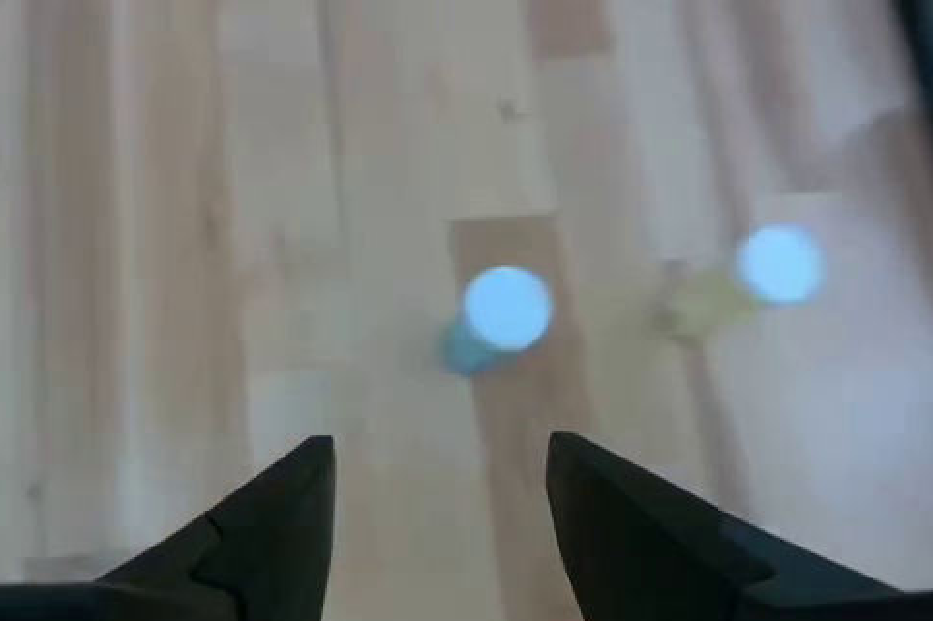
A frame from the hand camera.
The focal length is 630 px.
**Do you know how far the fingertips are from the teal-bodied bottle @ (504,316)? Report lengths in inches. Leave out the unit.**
3.6

